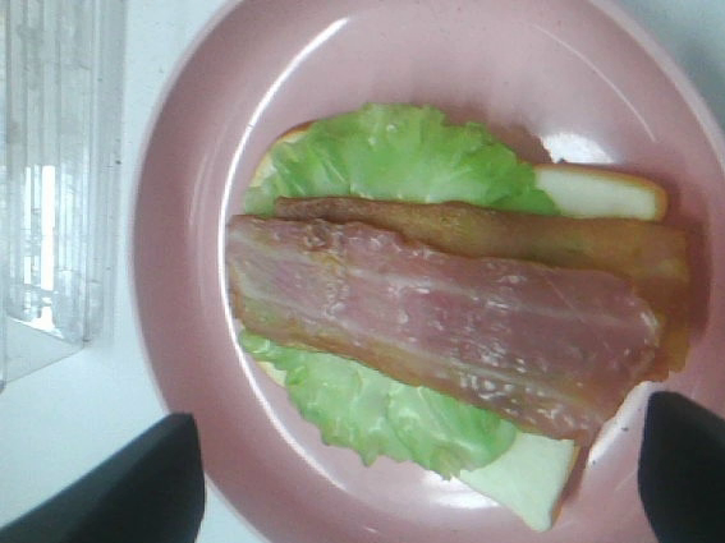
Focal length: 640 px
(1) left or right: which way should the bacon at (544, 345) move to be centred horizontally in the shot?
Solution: left
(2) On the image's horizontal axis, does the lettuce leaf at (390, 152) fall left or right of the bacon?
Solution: left
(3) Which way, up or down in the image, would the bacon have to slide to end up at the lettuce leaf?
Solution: up
